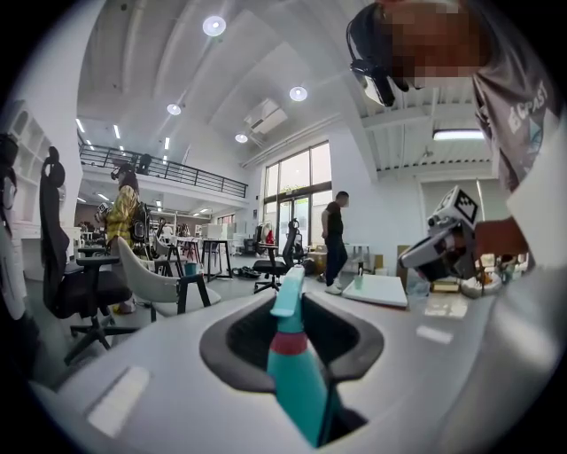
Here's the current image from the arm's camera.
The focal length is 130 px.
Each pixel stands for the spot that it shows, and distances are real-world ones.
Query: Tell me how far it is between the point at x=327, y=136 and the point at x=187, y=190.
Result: 571 centimetres.
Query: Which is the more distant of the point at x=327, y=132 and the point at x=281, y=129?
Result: The point at x=281, y=129.
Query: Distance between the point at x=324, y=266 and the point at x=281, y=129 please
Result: 558 centimetres.
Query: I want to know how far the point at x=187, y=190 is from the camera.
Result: 452 centimetres.
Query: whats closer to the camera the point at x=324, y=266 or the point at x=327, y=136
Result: The point at x=324, y=266.
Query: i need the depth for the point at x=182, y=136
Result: 458 centimetres.
